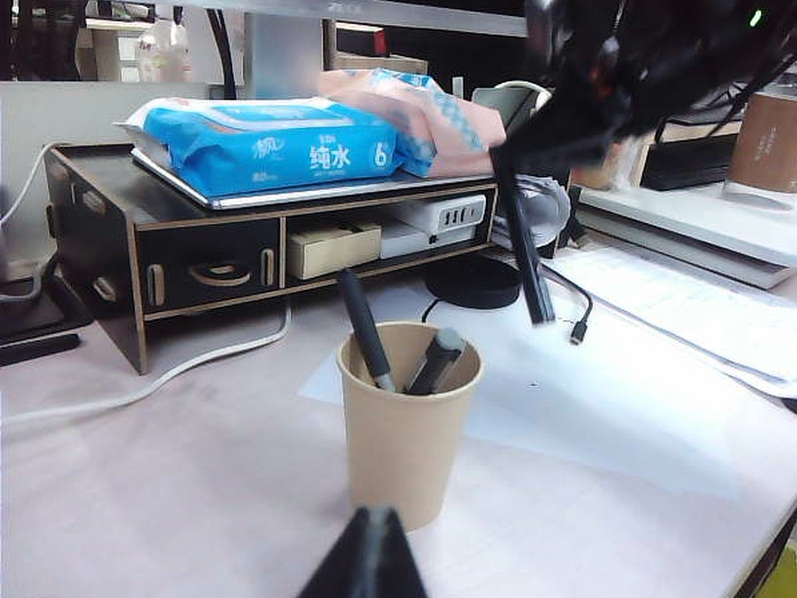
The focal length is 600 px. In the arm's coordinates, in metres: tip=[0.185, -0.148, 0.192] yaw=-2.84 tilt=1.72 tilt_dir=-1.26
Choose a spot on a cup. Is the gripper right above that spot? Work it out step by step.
Cup: pixel (402, 437)
Where the gripper would land: below the image
Gap right in the image ≈ -0.001 m
Gap up in the image ≈ 0.174 m
Image right, in the arm's axes = (cos(yaw), sin(yaw)) = (cos(-2.84), sin(-2.84)) = (-0.955, -0.297)
Image up, in the arm's axes = (-sin(yaw), cos(yaw)) = (0.297, -0.955)
Move = gap right * image right + gap up * image up = -0.001 * (-0.955, -0.297) + 0.174 * (0.297, -0.955) = (0.053, -0.166) m
New position = tip + move = (0.185, -0.148) + (0.053, -0.166) = (0.238, -0.314) m
Distance to move = sqrt(0.053^2 + (-0.166)^2) = 0.174 m
Lined up (within 0.02 m)? 0.174 >= 0.02, so no
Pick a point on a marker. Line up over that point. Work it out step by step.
Marker: pixel (361, 314)
Where the gripper would land: below the image
Gap right in the image ≈ -0.026 m
Gap up in the image ≈ 0.196 m
Image right, in the arm's axes = (cos(yaw), sin(yaw)) = (cos(-2.84), sin(-2.84)) = (-0.955, -0.297)
Image up, in the arm's axes = (-sin(yaw), cos(yaw)) = (0.297, -0.955)
Move = gap right * image right + gap up * image up = -0.026 * (-0.955, -0.297) + 0.196 * (0.297, -0.955) = (0.083, -0.179) m
New position = tip + move = (0.185, -0.148) + (0.083, -0.179) = (0.268, -0.327) m
Distance to move = sqrt(0.083^2 + (-0.179)^2) = 0.197 m
Lined up already (within 0.02 m)? 0.197 >= 0.02, so no
